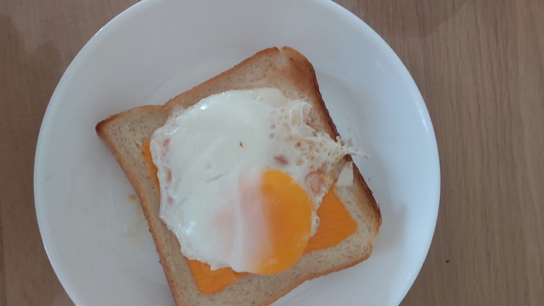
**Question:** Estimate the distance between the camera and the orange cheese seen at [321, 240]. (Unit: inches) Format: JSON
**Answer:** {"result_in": 8.8}

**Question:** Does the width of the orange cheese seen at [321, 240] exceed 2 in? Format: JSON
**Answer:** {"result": true}

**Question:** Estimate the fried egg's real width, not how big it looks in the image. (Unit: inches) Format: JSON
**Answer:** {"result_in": 4.0}

